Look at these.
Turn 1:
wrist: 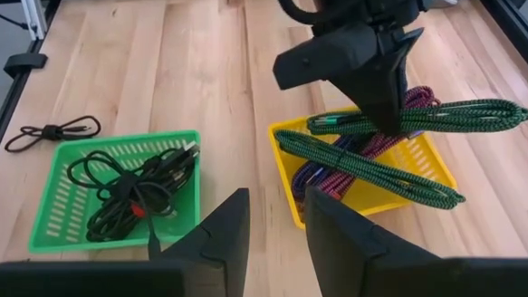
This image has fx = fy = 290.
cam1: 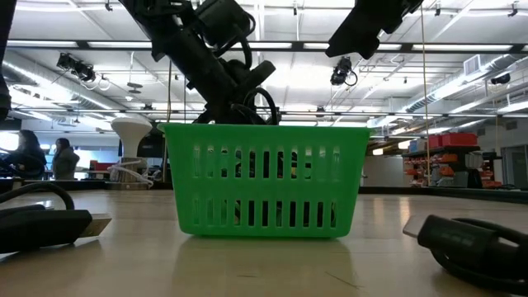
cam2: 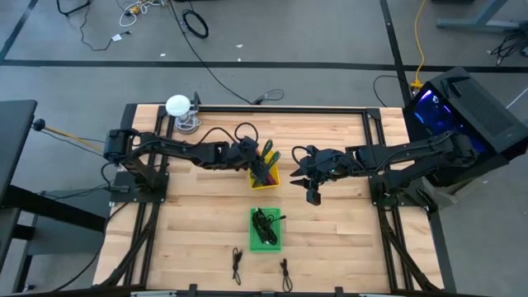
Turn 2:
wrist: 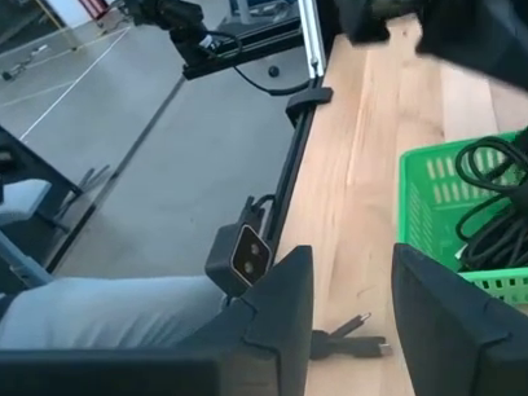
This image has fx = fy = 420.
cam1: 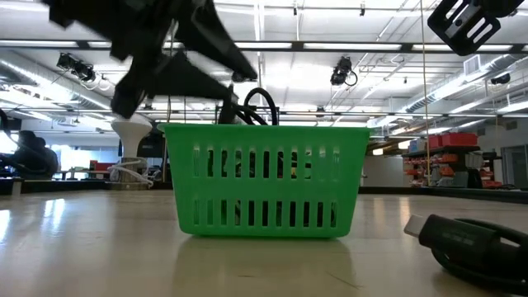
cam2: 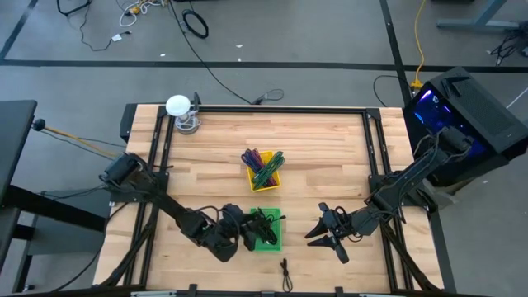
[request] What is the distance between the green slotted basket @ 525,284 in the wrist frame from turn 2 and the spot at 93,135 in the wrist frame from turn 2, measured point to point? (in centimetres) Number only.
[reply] 319.8
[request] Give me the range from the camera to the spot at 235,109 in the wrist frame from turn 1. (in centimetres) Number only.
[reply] 38.8
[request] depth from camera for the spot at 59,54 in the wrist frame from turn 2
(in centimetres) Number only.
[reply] 529.5
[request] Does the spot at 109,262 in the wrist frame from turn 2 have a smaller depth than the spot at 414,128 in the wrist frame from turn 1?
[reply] No
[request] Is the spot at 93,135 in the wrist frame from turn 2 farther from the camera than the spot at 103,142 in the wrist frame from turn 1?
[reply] Yes
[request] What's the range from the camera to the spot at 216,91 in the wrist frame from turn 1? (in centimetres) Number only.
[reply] 40.4
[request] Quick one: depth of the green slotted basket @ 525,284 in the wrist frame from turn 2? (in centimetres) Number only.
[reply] 21.2
